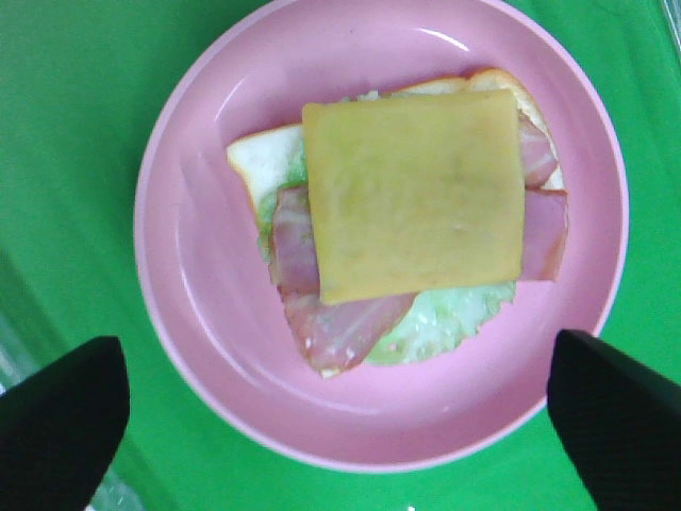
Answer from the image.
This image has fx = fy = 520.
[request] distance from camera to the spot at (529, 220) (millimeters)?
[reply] 230 millimeters
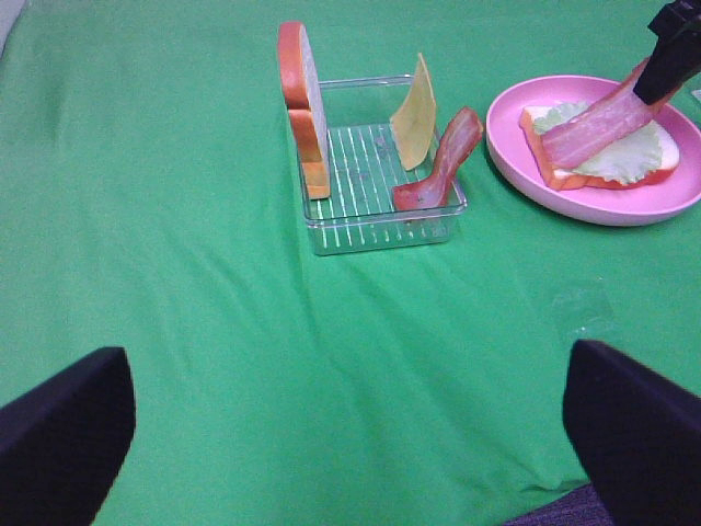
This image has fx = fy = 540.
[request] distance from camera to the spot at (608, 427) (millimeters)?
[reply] 104 millimeters
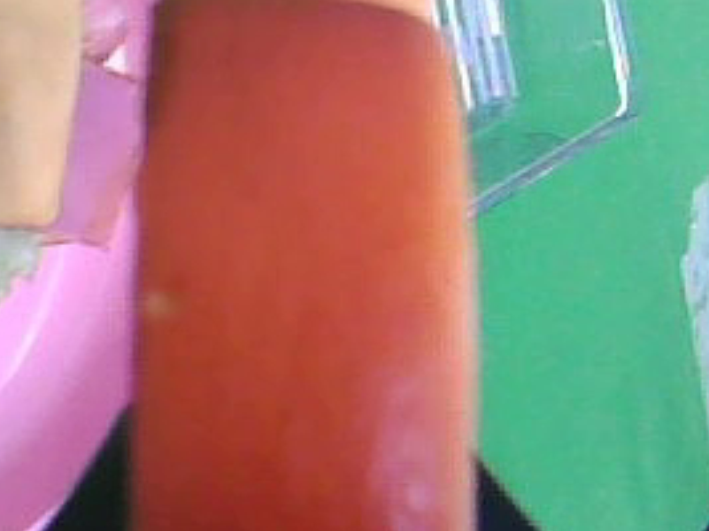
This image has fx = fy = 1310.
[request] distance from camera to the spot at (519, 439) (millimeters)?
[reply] 521 millimeters
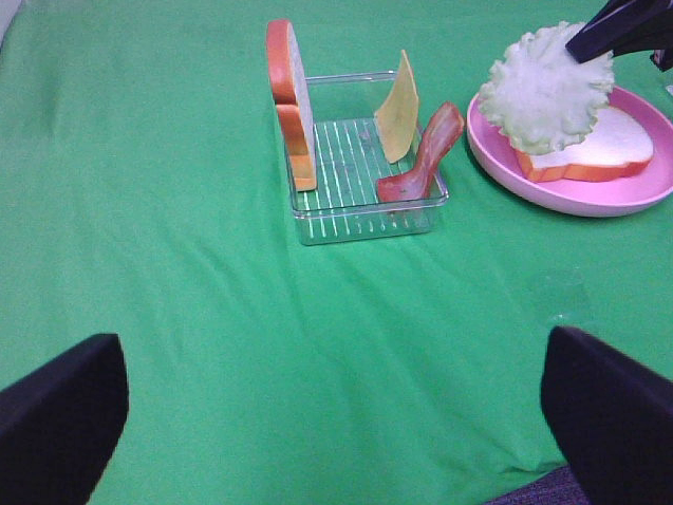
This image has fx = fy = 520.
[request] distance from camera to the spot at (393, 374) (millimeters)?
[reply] 391 millimeters
